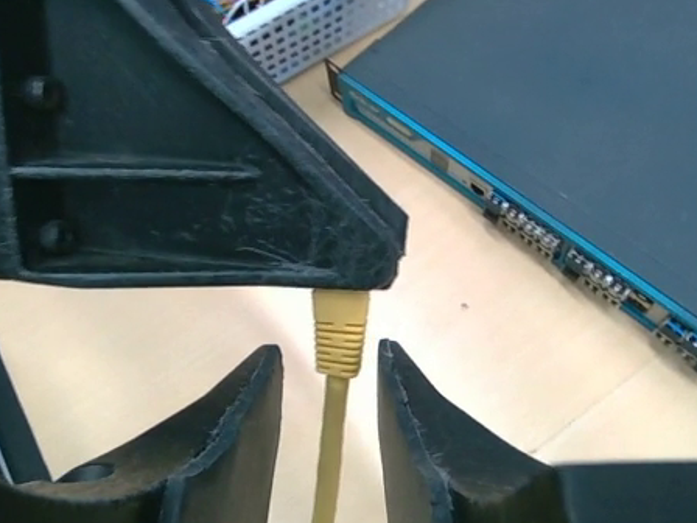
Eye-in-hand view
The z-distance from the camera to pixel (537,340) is 398 mm.
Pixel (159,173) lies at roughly 129 mm from the camera.
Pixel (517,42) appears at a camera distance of 455 mm.
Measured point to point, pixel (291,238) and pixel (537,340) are 301 mm apart.
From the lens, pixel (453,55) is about 456 mm away.
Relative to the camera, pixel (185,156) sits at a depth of 131 mm.
